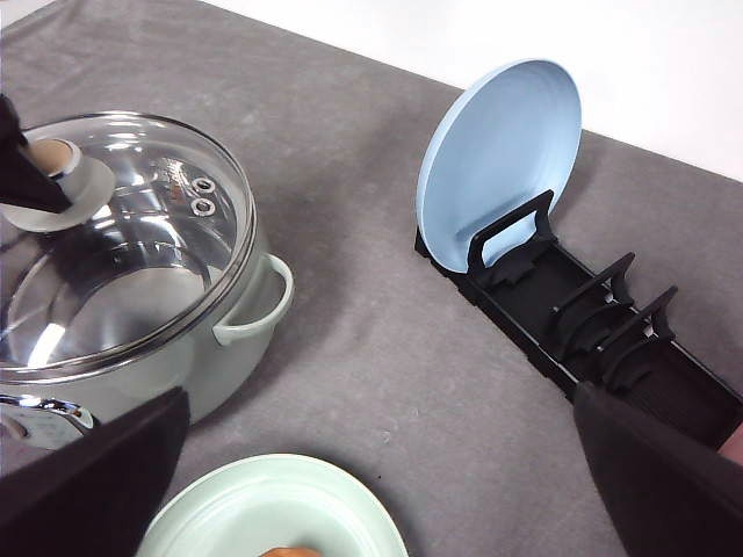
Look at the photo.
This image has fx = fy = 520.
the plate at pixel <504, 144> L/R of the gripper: right
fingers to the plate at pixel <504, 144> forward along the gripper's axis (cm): 40.3
